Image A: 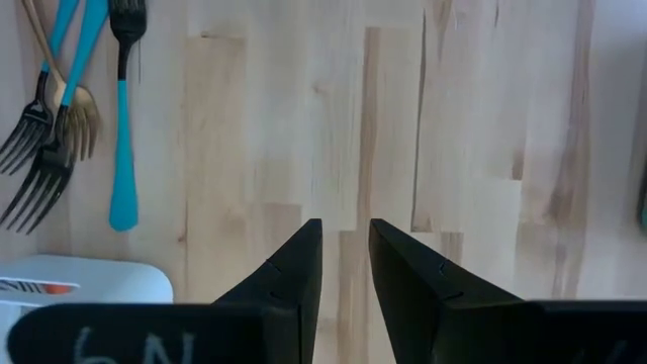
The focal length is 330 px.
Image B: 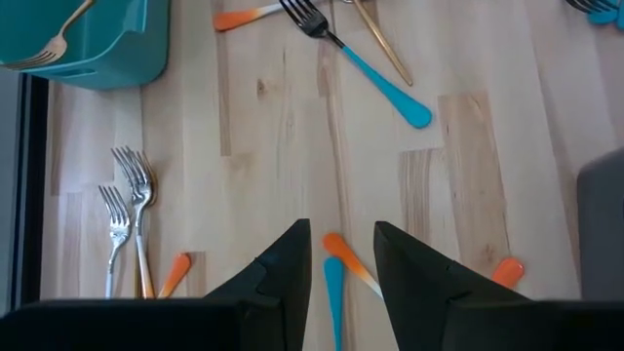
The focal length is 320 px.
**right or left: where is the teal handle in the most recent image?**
Right

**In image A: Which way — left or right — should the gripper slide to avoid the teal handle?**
Right

